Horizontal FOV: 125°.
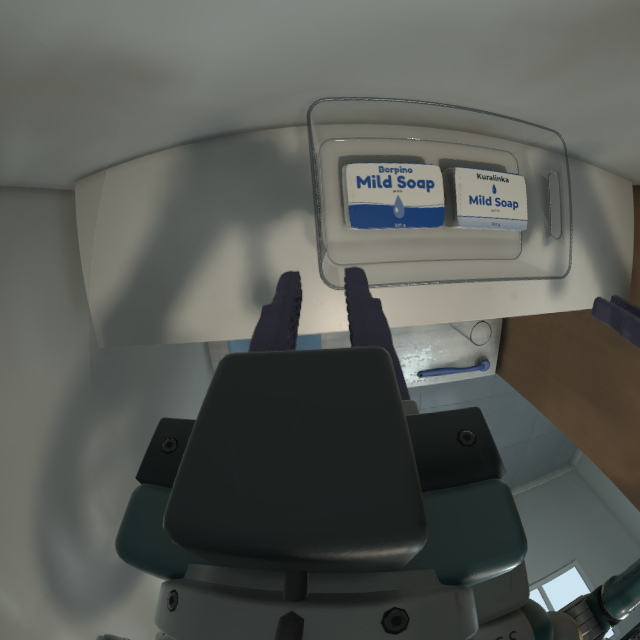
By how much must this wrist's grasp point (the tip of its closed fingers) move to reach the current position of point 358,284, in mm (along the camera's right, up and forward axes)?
(17, -4, -25)

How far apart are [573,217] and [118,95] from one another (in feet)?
1.645

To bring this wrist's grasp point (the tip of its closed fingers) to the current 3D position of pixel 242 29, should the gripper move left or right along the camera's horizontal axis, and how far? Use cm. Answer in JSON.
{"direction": "left", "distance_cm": 4.1}

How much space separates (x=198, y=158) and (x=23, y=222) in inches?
8.99

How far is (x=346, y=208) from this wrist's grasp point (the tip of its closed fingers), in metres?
0.117

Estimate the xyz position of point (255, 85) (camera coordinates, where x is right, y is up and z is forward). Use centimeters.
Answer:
(-4.6, 16.7, 16.0)

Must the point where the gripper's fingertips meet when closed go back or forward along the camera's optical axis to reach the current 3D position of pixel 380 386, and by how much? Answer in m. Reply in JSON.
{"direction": "back", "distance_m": 0.125}

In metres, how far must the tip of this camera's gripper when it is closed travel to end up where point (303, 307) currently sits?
0.137

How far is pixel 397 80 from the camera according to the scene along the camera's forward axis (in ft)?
0.525

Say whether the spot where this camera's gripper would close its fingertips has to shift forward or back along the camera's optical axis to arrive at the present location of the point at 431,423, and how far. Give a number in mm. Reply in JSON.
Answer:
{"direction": "back", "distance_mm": 108}

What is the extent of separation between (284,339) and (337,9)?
159 mm

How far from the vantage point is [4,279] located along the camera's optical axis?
0.591 ft

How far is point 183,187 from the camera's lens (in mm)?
262

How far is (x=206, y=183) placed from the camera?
0.262m

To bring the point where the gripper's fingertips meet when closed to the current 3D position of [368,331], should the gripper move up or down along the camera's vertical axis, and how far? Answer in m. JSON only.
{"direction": "down", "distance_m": 0.026}

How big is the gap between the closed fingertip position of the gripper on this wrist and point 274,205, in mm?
146

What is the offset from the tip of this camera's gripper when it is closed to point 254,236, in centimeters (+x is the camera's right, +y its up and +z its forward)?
(-6.7, 6.1, 11.3)

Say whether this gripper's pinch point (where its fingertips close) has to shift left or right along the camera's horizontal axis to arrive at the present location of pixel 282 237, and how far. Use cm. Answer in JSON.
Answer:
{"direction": "left", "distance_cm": 3.9}

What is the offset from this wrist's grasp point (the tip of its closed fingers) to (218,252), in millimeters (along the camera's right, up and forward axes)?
(-105, 47, 116)

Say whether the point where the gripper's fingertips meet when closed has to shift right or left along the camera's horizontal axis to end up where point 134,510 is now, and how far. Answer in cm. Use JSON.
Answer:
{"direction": "left", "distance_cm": 4.0}
